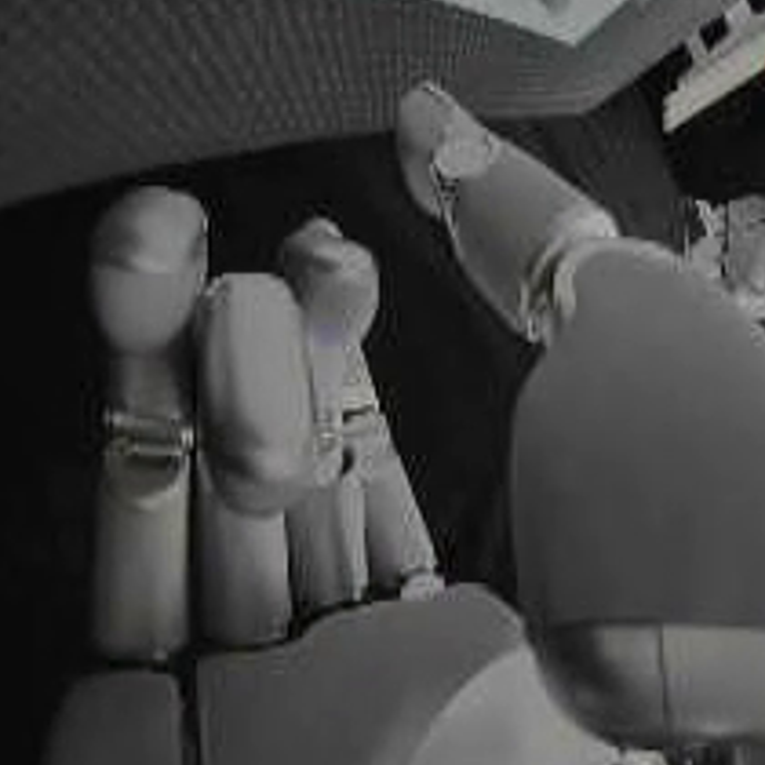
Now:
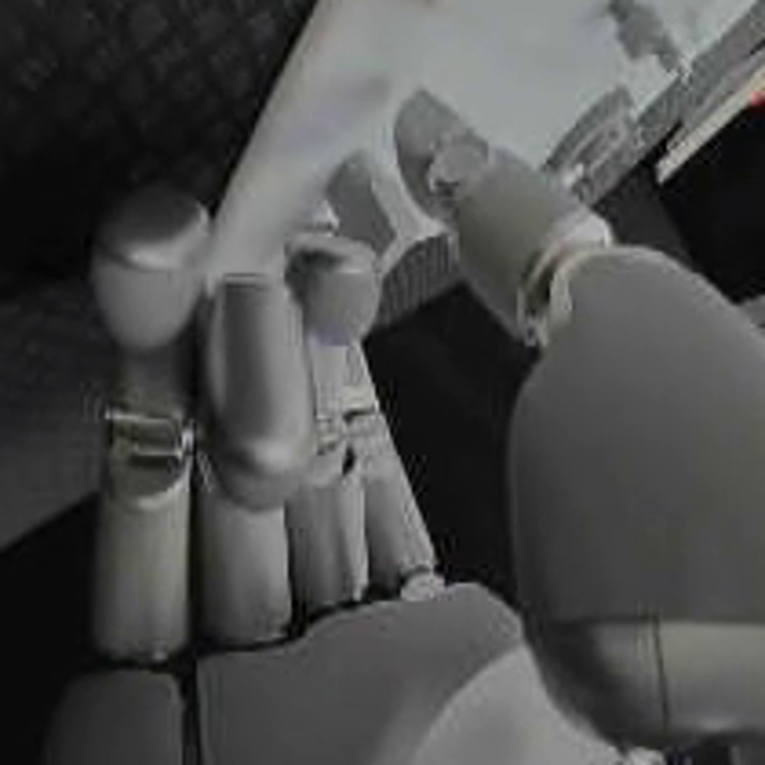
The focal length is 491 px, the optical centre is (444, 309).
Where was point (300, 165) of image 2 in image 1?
out of view
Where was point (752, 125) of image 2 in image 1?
out of view
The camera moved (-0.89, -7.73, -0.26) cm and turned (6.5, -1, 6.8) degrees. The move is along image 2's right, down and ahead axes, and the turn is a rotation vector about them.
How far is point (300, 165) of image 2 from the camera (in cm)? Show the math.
Match in image 1: out of view, so can't triangulate
Estimated depth ≈ 11.5 cm
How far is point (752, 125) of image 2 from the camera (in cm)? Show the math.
Match in image 1: out of view, so can't triangulate
Estimated depth ≈ 268.8 cm
